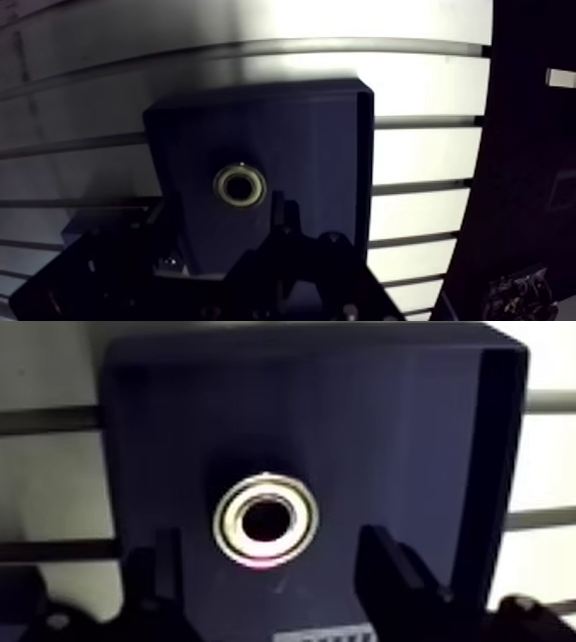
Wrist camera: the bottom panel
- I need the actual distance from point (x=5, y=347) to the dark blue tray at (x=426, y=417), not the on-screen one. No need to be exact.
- 138 millimeters.
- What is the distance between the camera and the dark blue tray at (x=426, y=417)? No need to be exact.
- 212 millimeters.
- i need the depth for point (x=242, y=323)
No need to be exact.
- 193 millimeters.
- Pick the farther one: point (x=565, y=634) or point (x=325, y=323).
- Point (x=325, y=323).
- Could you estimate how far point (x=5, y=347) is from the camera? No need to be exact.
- 181 millimeters.
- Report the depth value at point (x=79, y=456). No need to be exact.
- 203 millimeters.
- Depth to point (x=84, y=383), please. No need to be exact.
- 191 millimeters.
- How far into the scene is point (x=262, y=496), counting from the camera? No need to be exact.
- 203 millimeters.
